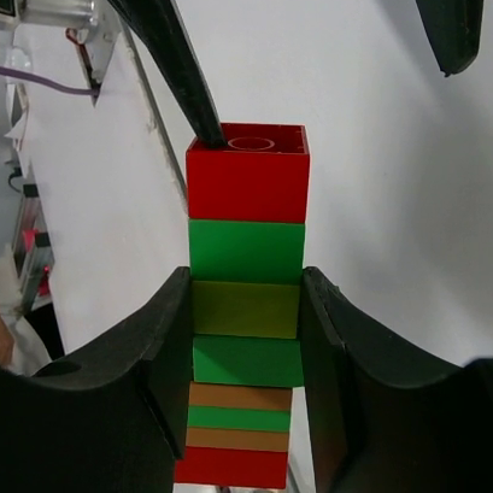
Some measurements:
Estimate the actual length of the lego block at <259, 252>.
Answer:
Maybe 3.1 cm.
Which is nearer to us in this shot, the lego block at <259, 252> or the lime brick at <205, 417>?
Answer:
That's the lego block.
